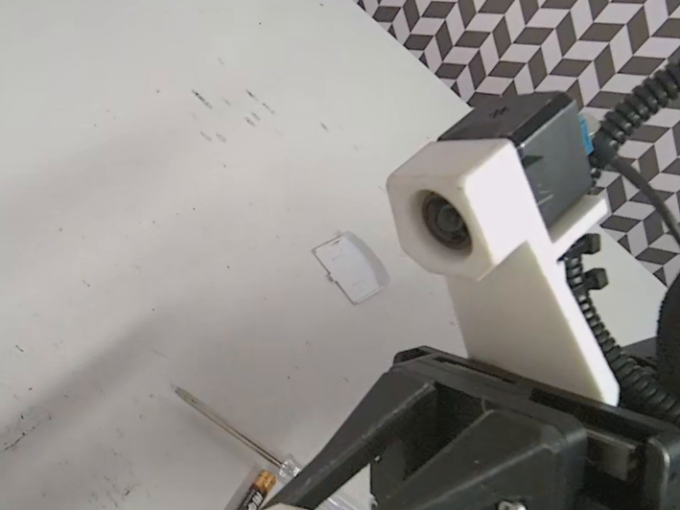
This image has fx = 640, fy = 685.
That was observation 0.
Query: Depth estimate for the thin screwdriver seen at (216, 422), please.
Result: About 0.350 meters
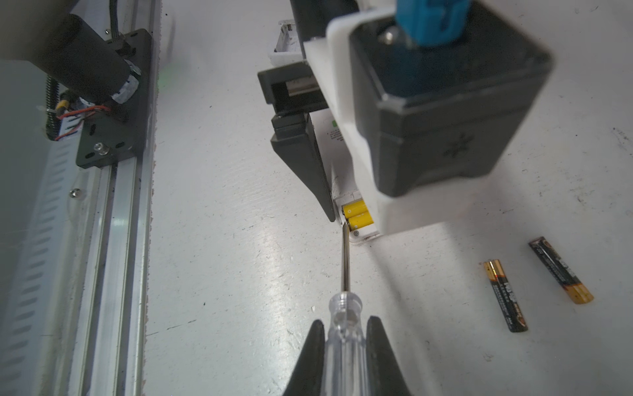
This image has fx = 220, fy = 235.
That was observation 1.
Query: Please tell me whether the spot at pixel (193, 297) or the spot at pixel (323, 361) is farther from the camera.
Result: The spot at pixel (193, 297)
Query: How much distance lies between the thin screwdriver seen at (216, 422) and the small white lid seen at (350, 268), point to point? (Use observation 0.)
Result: About 0.176 meters
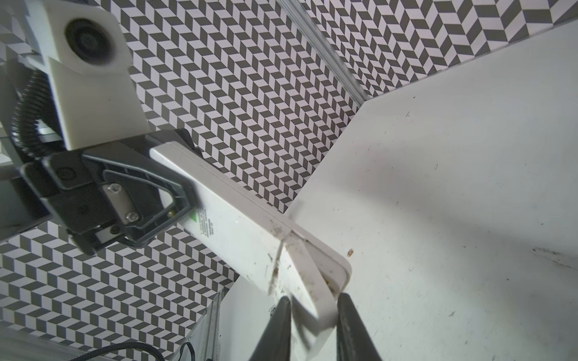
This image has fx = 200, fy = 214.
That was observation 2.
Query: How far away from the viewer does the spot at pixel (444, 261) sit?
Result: About 0.189 meters
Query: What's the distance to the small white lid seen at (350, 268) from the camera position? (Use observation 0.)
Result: About 0.489 meters
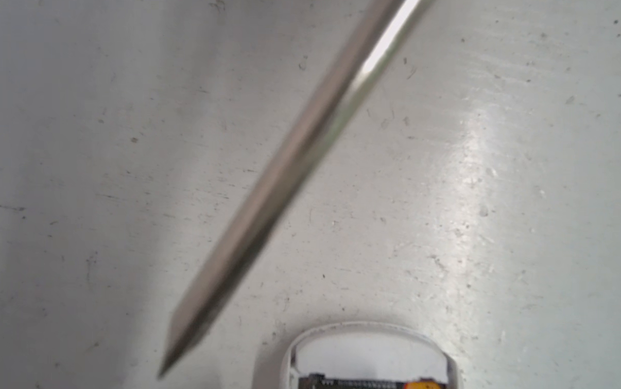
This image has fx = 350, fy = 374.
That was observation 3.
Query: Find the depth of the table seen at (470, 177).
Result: About 0.127 meters
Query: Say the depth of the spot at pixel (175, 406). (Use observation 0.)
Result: About 0.342 meters
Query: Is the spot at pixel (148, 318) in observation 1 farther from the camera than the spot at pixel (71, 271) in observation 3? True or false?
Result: True
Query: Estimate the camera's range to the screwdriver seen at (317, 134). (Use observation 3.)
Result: About 0.127 meters
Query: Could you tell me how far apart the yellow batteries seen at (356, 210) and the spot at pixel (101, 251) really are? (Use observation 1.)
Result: About 0.242 meters
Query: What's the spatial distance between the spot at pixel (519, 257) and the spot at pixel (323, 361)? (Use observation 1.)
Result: About 0.162 meters
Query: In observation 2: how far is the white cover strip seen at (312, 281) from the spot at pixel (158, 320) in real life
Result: About 0.720 meters
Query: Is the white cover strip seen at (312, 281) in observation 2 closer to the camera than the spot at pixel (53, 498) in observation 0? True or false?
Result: True
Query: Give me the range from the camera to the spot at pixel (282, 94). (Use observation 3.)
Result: About 0.128 meters
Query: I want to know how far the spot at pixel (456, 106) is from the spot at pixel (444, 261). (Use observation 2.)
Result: About 0.220 meters
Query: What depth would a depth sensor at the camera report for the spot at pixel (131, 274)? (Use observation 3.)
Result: About 0.116 meters
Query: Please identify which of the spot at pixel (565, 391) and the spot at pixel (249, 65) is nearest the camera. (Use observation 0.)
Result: The spot at pixel (565, 391)
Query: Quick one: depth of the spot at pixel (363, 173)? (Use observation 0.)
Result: About 0.575 meters
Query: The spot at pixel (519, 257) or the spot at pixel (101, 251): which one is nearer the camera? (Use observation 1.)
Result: The spot at pixel (519, 257)
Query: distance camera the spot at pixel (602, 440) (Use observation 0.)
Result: About 0.194 meters
